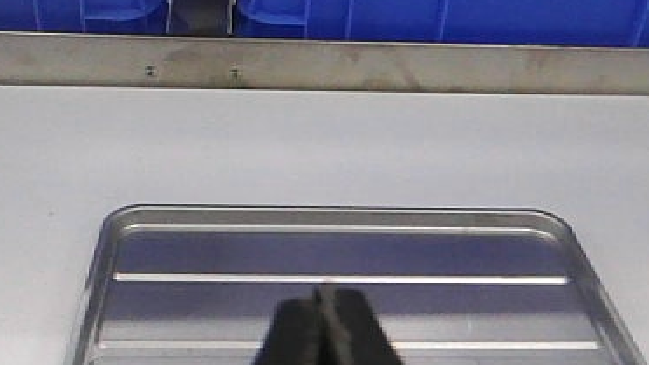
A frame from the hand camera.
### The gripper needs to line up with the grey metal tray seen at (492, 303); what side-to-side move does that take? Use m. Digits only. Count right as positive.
+0.080

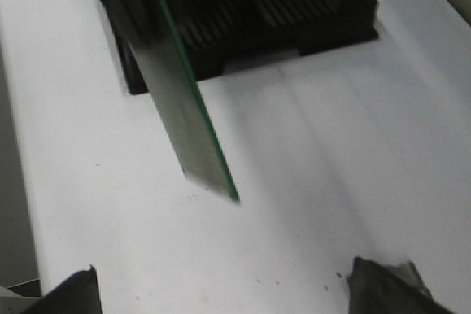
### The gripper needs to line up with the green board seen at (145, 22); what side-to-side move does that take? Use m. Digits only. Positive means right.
-0.033

